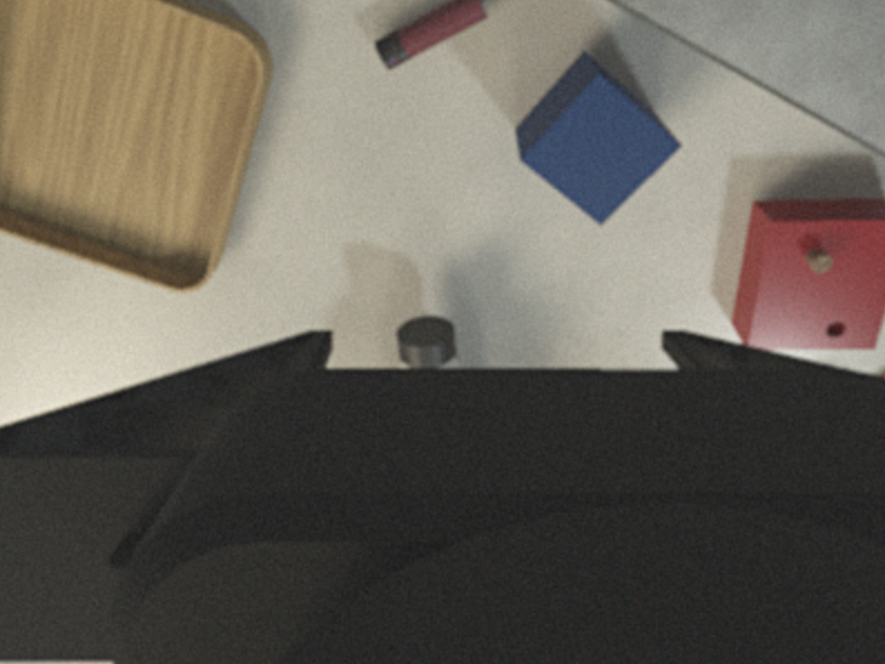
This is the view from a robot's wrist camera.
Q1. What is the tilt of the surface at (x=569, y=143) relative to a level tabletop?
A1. 0°.

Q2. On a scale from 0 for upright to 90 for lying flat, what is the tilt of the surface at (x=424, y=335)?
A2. 1°.

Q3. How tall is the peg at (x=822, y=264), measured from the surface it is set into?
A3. 0.8 cm.

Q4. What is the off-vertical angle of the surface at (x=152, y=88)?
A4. 90°.

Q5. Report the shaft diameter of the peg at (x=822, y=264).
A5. 0.9 cm.

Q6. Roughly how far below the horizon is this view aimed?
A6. 57°.

